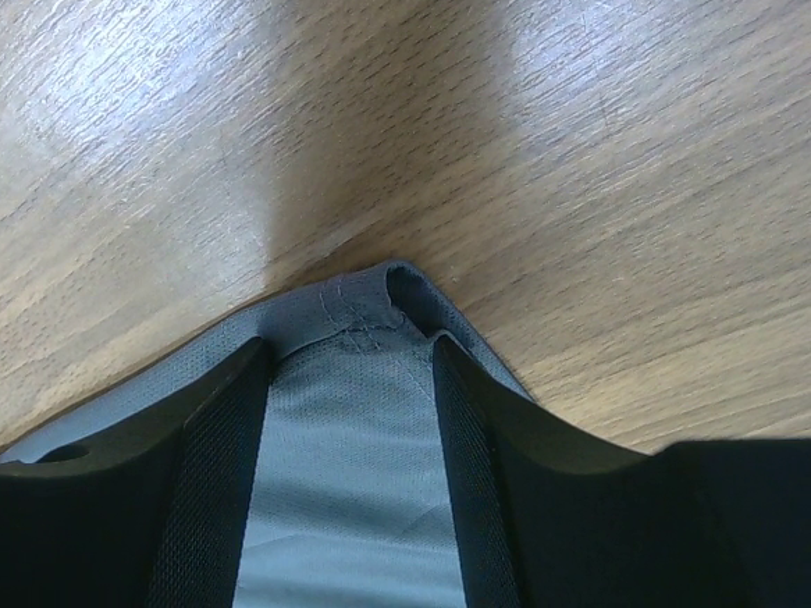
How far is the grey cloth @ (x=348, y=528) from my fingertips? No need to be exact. 9 cm
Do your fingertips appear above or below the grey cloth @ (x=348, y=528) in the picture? above
